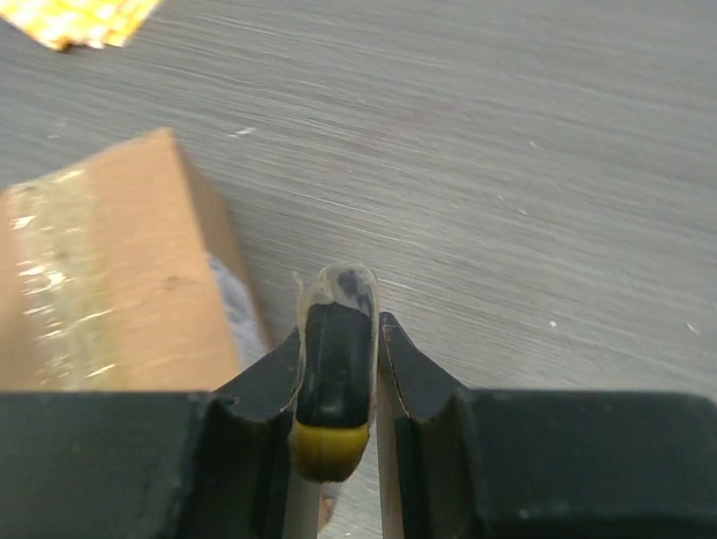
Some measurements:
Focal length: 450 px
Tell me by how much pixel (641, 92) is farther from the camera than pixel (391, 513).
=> 31.0 centimeters
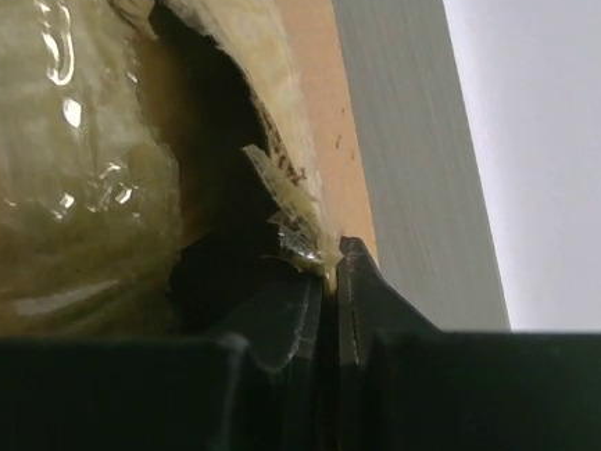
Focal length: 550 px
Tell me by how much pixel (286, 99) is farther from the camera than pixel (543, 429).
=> 6.5 centimeters
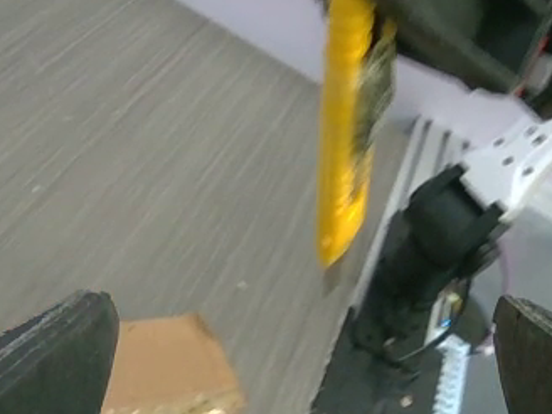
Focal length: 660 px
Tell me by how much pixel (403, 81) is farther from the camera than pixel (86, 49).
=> 14.9 centimeters
